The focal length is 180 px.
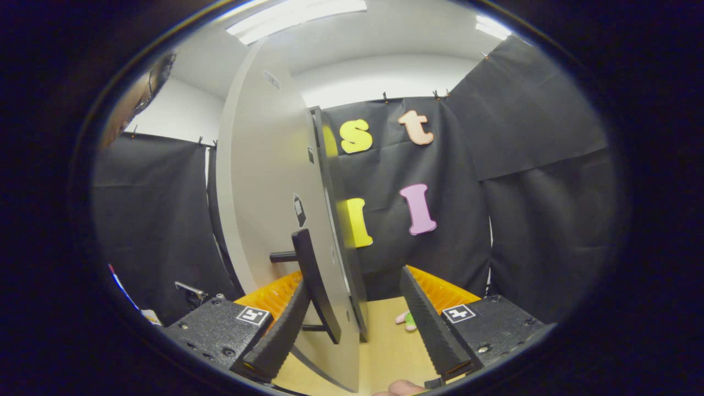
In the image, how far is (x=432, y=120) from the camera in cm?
106.7

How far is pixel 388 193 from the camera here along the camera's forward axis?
1.05 metres

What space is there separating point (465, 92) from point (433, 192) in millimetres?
870

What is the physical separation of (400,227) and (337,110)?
41.56 inches

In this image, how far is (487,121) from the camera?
72.5 cm

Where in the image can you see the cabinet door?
[264,187]

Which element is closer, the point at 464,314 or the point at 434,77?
the point at 464,314

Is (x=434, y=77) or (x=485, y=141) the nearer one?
(x=485, y=141)

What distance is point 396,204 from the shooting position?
3.393 ft

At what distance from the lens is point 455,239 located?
3.071ft

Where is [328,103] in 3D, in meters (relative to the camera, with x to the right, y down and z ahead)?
(-0.205, -0.915, 1.225)

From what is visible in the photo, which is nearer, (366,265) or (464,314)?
(464,314)

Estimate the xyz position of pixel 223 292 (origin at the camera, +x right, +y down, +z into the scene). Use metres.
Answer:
(-0.817, 0.642, 0.731)

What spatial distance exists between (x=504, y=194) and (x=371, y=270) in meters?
0.94

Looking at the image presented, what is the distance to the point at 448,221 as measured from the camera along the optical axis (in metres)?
0.96

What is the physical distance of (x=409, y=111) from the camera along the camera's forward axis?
1103 millimetres

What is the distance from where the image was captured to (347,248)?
539mm

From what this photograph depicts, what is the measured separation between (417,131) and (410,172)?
356 millimetres
